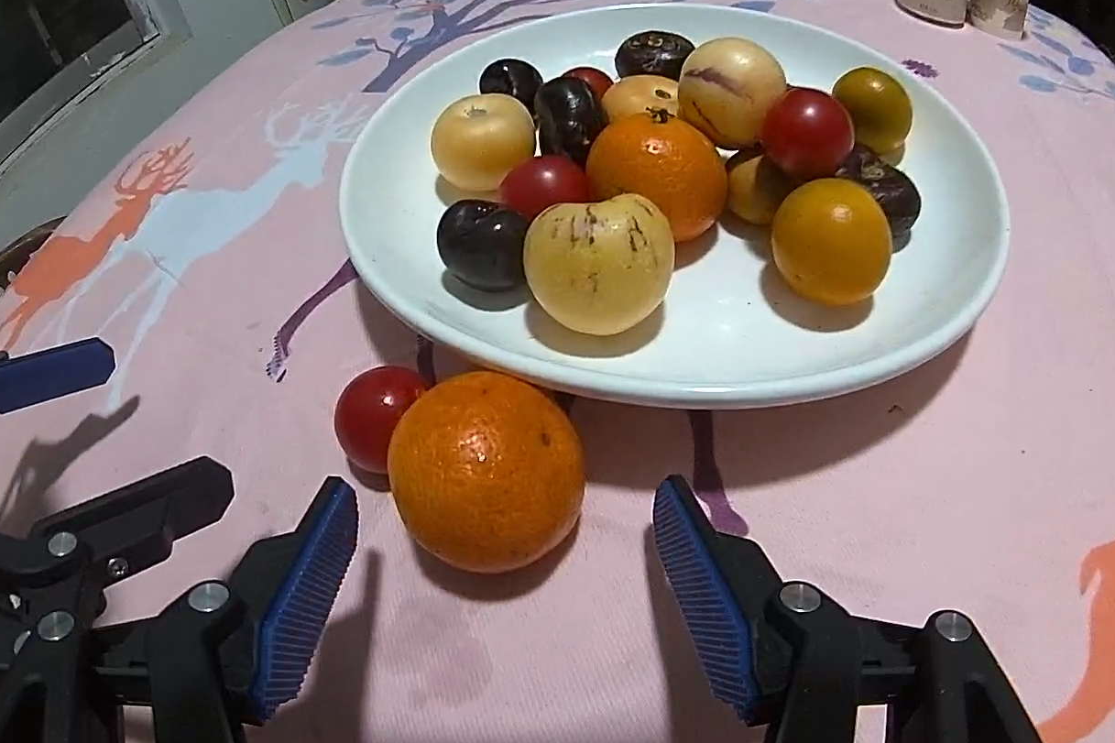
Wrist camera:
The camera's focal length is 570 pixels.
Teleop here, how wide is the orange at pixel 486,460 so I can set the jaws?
43 mm.
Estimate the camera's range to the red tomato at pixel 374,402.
145 mm.
